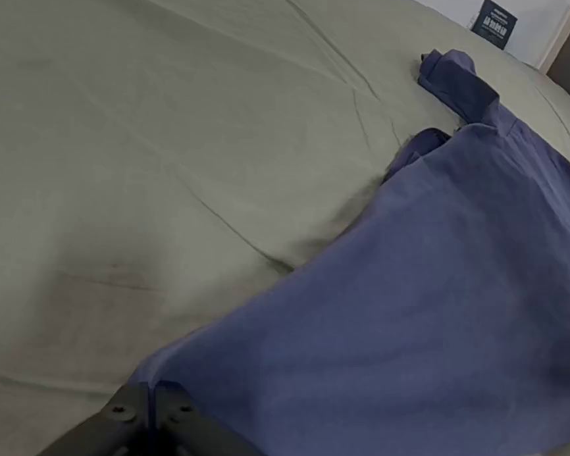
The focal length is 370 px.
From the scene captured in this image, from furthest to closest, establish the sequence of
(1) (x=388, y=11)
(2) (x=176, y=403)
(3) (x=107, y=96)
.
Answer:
(1) (x=388, y=11), (3) (x=107, y=96), (2) (x=176, y=403)

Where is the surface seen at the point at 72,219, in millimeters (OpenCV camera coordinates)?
(-97, -4, 153)

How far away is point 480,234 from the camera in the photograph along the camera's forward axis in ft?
0.831

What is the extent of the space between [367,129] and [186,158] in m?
0.159

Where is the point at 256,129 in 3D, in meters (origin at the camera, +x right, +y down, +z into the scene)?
(-0.017, -0.064, 0.243)

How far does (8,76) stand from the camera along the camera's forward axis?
19.1 cm

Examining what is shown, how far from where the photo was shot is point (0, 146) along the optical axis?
0.158m

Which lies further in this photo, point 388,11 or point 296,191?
point 388,11

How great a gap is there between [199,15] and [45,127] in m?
0.223

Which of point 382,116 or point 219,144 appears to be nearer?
point 219,144

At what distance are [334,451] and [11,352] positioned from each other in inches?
5.18

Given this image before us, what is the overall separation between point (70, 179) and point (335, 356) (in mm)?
152

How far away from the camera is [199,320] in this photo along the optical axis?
152mm

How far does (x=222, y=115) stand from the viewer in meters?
0.240

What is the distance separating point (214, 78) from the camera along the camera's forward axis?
264mm

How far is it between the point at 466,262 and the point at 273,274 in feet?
0.438

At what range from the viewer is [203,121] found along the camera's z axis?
0.229 m

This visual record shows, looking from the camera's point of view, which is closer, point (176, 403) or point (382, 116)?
point (176, 403)

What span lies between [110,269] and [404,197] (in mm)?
176

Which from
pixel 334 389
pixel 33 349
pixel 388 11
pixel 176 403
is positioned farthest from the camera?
pixel 388 11

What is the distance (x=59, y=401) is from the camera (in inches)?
4.28

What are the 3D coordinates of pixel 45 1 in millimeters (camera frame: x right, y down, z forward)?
(-213, -227, 265)

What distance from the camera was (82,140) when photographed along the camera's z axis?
183 millimetres
